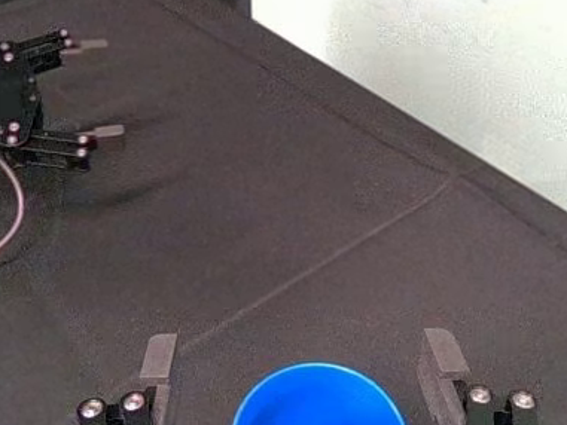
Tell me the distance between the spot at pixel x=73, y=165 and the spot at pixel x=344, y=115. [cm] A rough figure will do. 26 cm.
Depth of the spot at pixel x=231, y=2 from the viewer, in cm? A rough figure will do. 91 cm.
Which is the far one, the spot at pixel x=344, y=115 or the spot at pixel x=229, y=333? The spot at pixel x=344, y=115.
